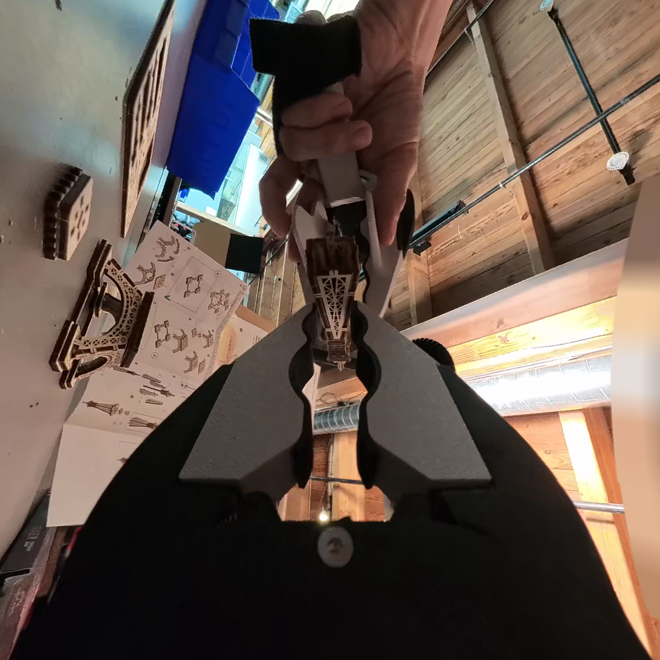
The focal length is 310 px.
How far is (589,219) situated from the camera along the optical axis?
244.9 cm

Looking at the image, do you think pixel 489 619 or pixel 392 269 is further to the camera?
pixel 392 269

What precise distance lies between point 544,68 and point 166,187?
390.5 cm

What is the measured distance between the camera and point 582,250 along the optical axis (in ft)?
7.975

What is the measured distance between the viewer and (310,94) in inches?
6.85

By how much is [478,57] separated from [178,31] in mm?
4897

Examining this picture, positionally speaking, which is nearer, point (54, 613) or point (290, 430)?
point (54, 613)

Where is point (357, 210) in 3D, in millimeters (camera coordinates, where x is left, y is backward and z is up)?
(-21, -230, 89)

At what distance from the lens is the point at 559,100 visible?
294.8cm

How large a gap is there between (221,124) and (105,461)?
52.5 centimetres

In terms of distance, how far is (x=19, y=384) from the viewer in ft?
0.439

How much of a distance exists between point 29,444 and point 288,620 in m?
0.224

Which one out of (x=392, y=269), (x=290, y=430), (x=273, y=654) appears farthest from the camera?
(x=392, y=269)

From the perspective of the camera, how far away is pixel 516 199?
2.706 metres

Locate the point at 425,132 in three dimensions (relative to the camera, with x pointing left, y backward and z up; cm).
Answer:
(-142.5, -455.2, 291.5)

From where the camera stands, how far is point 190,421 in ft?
0.249

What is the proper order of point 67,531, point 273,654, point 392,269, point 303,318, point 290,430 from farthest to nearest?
point 67,531 > point 392,269 > point 303,318 > point 290,430 > point 273,654

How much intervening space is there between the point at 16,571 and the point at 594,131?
3.891 m

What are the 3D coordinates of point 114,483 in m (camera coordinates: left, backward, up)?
(0.044, -0.063, -0.031)

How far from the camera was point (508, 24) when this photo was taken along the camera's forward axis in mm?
3693

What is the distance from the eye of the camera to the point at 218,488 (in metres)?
0.062

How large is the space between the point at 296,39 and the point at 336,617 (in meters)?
0.235
